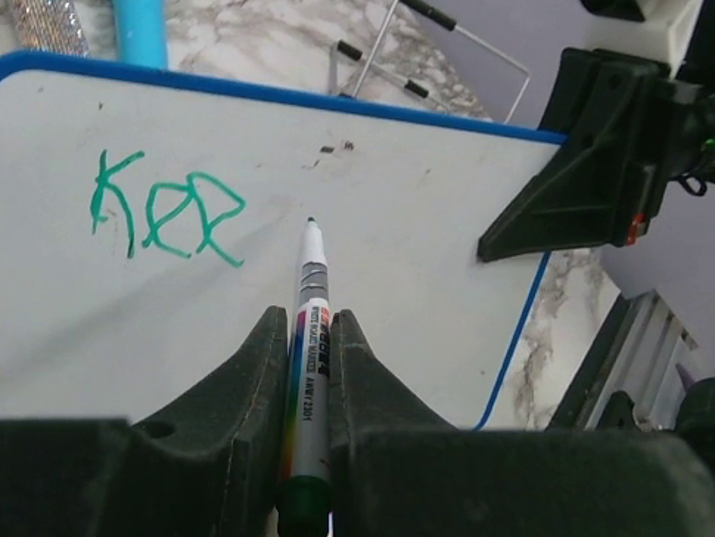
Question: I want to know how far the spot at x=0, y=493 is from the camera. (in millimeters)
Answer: Around 33 mm.

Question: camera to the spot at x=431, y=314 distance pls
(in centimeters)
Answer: Around 32.0 cm.

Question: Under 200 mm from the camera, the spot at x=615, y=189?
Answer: Nope.

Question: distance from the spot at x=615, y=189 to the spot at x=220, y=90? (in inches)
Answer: Around 8.6 in.

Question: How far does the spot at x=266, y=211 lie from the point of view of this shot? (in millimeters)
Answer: Around 240 mm.

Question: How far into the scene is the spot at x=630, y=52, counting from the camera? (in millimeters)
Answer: Around 307 mm.

